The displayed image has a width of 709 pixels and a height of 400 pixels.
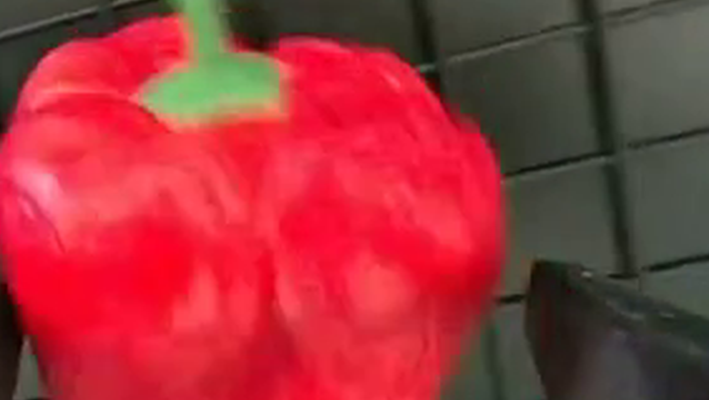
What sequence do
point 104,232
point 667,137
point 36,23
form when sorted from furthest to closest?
point 667,137
point 36,23
point 104,232

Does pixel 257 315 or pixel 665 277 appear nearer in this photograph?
pixel 257 315

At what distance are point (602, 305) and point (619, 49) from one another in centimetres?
7.9

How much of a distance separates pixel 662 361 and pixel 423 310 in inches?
1.14

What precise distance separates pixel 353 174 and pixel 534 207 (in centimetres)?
7.5

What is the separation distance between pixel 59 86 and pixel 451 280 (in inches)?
2.24

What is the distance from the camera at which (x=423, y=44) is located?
0.157 m

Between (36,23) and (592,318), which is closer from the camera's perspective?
(592,318)

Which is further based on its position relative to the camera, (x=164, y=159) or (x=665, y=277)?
(x=665, y=277)

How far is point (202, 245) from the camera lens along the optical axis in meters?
0.096

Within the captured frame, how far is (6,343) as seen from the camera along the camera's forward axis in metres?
0.093

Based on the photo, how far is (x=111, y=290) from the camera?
0.093m

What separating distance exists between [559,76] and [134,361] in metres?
0.101

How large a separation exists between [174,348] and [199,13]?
4.5 cm

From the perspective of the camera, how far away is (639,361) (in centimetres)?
9.0

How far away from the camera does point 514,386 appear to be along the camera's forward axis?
0.182m

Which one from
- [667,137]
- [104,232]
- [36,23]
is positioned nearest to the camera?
[104,232]

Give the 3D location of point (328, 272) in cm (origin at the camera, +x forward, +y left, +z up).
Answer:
(10.2, 0.4, -0.9)

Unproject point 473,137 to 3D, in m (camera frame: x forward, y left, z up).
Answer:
(0.114, -0.015, 0.009)

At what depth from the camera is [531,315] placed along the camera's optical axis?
0.370 ft

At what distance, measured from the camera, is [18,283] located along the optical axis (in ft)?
0.308

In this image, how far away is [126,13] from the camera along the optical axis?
0.486 ft

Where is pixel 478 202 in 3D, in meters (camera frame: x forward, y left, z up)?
(0.109, -0.015, 0.000)
